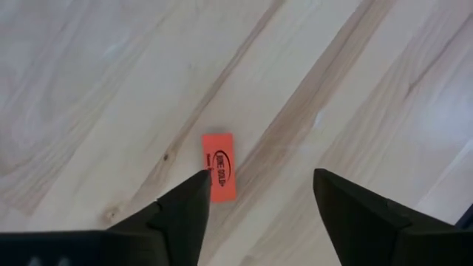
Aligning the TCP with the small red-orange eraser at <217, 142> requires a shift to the left.
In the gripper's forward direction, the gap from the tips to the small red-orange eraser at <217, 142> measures 0.050 m.
